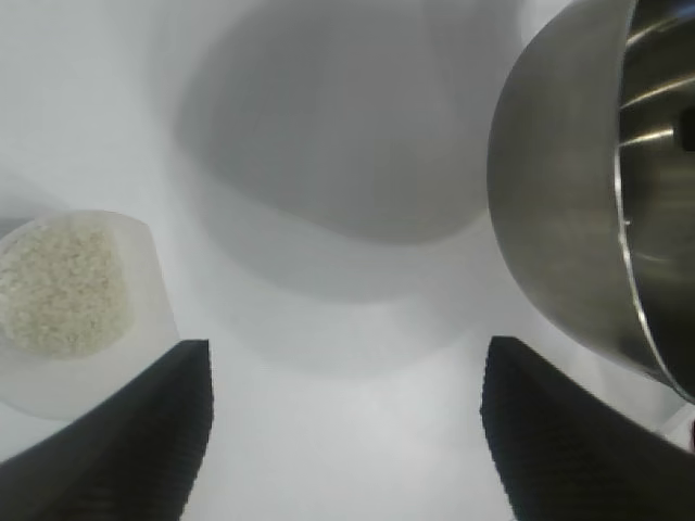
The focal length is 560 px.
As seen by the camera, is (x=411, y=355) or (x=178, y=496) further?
(x=411, y=355)

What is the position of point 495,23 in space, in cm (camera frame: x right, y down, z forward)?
(9.3, -14.6, 37.0)

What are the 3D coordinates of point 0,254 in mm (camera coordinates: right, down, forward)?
(-133, 3, 213)

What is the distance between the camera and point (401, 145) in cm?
33.7

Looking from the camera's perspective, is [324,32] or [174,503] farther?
[324,32]

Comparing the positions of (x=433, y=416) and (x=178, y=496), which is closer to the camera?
(x=178, y=496)

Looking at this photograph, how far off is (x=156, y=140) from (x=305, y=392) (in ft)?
0.510

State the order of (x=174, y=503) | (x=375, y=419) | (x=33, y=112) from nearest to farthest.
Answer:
1. (x=174, y=503)
2. (x=33, y=112)
3. (x=375, y=419)

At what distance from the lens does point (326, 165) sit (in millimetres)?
312

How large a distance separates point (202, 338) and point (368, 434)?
0.404 ft

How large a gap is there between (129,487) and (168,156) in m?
0.210

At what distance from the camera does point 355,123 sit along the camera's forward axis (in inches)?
12.61

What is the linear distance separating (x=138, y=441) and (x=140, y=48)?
0.731 feet

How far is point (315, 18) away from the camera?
0.303 m

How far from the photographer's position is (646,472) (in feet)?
0.233

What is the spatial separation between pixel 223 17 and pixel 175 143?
0.221ft

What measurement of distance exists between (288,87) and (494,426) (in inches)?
8.95

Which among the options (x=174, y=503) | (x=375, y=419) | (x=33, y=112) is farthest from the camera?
(x=375, y=419)

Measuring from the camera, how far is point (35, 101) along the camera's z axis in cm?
23.9

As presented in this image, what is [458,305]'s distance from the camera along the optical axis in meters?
0.370

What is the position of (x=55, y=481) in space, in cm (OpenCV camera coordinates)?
(-3.7, 2.9, 6.9)

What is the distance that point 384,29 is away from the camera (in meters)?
0.326

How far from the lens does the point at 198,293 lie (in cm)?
27.9
